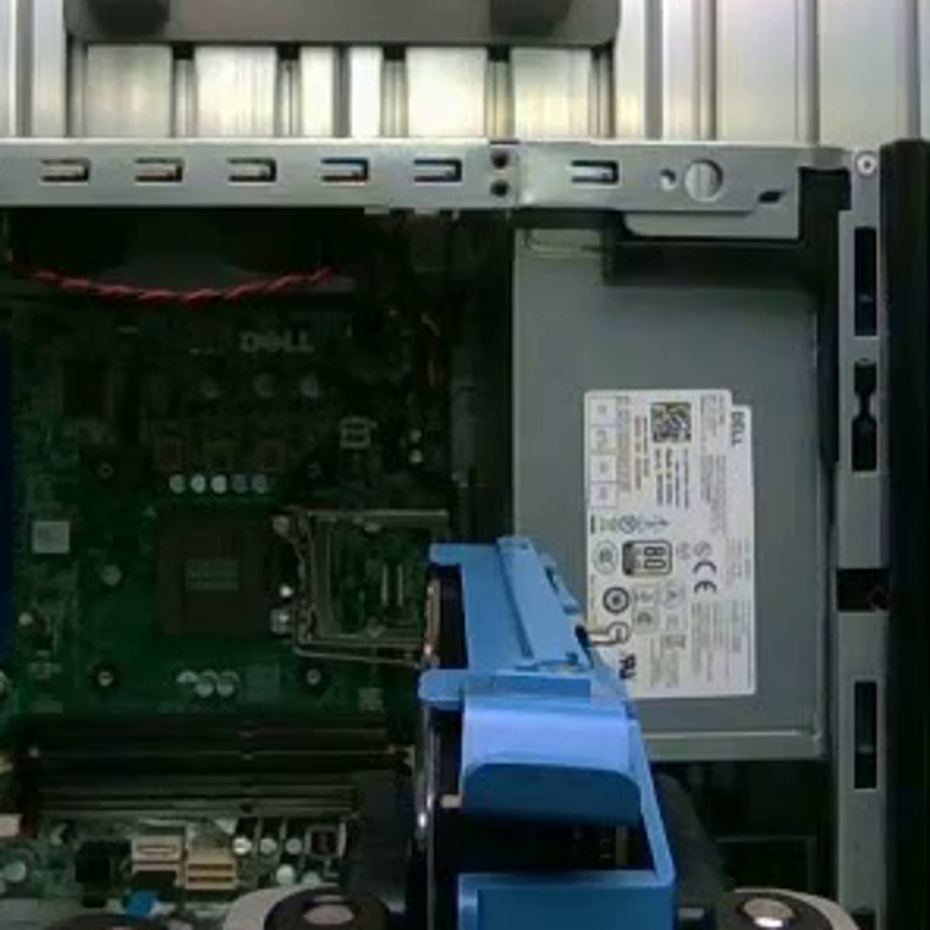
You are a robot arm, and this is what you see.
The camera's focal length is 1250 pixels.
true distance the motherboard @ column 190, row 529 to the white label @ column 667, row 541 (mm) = 198
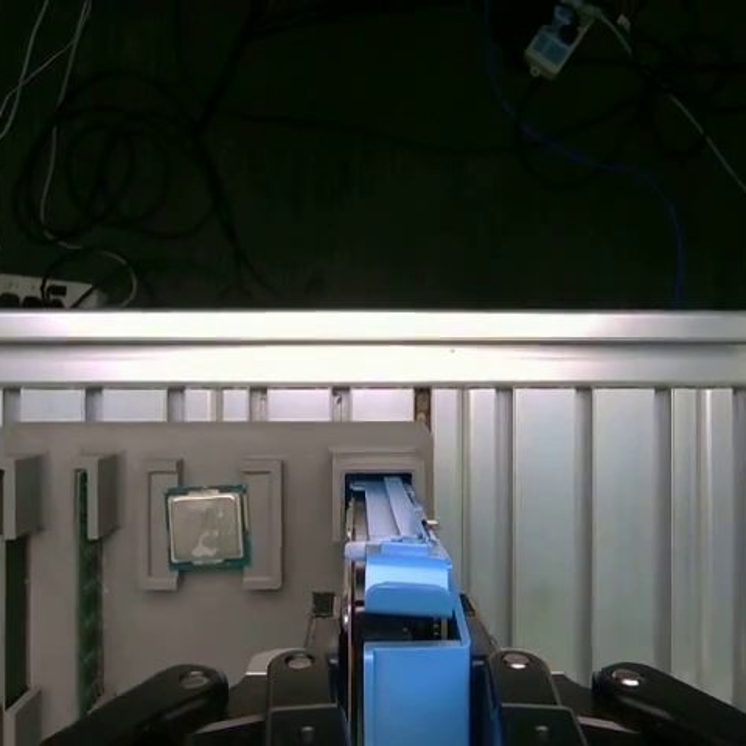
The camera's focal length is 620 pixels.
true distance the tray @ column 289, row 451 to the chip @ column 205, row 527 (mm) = 50
